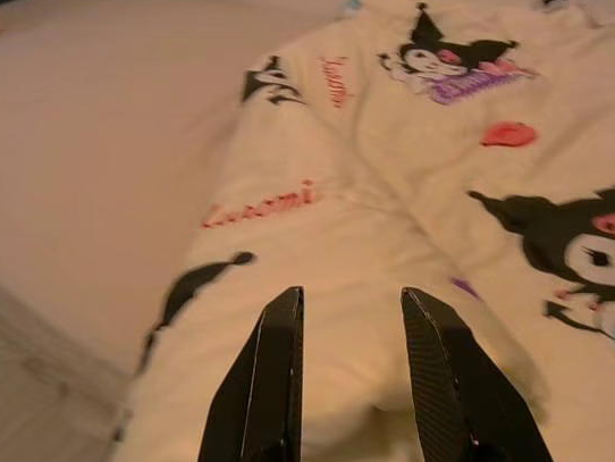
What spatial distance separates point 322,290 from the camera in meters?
0.320

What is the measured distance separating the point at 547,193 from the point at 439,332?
507 millimetres

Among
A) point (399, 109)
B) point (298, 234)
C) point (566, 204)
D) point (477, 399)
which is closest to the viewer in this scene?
point (477, 399)

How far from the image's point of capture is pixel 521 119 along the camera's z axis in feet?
2.139

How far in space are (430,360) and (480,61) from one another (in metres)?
0.820

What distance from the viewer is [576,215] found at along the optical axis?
1.586 feet

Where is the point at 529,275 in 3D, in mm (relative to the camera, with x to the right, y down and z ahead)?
(211, 42, 434)

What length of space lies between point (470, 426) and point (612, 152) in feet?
2.018

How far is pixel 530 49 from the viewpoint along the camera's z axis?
0.798m

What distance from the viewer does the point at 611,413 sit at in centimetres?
32.1

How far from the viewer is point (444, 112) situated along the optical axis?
692 mm

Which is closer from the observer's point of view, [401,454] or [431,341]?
[431,341]

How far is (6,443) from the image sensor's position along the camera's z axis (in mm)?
851

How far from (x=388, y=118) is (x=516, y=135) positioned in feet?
0.594

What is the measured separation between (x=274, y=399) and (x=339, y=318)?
0.704ft

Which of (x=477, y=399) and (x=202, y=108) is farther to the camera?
(x=202, y=108)

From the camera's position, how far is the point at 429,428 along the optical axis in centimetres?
8.6

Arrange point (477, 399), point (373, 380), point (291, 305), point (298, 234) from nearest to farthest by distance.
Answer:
point (477, 399), point (291, 305), point (373, 380), point (298, 234)

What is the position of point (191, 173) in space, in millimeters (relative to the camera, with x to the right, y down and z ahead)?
(-161, -80, 648)

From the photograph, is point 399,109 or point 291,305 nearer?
point 291,305

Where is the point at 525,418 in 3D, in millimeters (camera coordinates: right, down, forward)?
(34, 29, 71)

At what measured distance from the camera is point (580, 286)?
412mm

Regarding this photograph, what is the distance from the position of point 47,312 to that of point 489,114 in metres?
0.635
